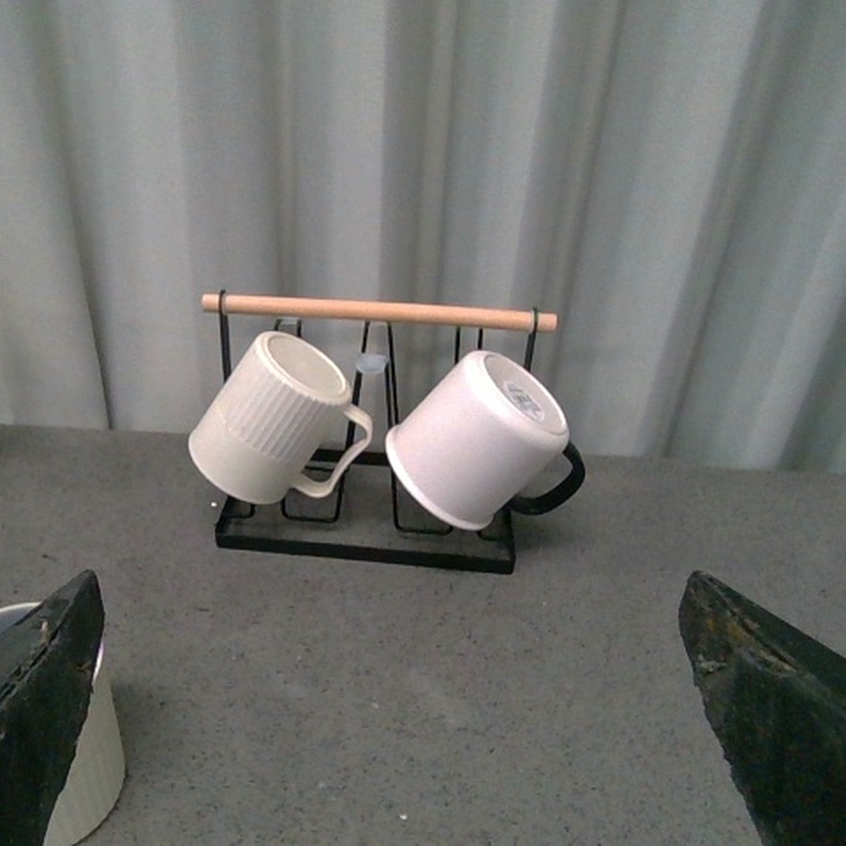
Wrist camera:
**Left or right: which way must the jaws travel to line up with the cup at (97, 765)?**
Pretty sure it's left.

**Along the gripper's pointing direction, how far is the fingertip plane from the cup at (97, 765)? A rough figure will do.**
5 inches or so.

**To center the gripper's aim on the cup at (97, 765), which vertical direction in the camera picture?**
Down, toward the cup at (97, 765).

